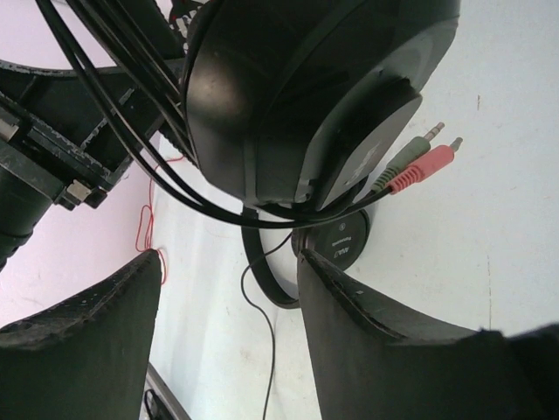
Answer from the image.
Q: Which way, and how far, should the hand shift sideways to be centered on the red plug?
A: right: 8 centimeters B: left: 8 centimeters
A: A
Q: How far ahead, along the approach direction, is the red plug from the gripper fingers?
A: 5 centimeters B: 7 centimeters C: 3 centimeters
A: C
